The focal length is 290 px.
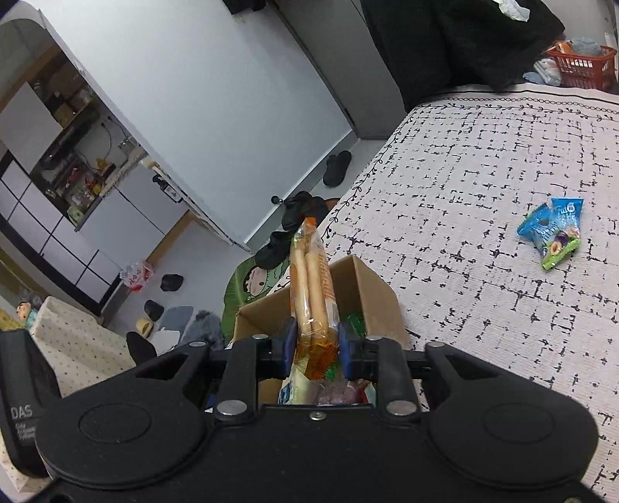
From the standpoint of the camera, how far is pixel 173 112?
1.02m

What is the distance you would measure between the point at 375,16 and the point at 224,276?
1322 millimetres

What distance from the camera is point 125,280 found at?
6.387 feet

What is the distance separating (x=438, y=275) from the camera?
0.984 feet

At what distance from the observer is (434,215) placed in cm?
35.1

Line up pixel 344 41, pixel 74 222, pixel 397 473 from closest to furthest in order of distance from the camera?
1. pixel 397 473
2. pixel 344 41
3. pixel 74 222

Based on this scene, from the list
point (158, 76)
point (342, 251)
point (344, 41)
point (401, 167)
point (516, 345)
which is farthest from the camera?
point (344, 41)

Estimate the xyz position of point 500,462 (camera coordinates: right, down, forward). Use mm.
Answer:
(33, 37, 34)

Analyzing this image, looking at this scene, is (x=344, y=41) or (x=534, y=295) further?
(x=344, y=41)

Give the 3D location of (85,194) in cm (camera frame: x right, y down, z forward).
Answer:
(-204.7, -53.6, 190.4)

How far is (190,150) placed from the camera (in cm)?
112.4

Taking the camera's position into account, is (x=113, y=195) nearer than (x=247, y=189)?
No

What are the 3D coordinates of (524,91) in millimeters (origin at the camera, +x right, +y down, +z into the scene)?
(384, -303, 367)

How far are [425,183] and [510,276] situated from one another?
7.93 inches

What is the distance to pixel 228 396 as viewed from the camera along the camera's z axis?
0.197 ft

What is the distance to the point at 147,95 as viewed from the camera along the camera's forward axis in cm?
92.1

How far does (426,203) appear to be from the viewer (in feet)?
1.22

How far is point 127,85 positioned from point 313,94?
0.95m

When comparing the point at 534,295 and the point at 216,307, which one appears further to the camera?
the point at 216,307

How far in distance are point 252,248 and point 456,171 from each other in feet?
3.81

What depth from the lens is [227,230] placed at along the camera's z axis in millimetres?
1375

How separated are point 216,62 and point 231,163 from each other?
499 millimetres

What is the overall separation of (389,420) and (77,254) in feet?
10.23
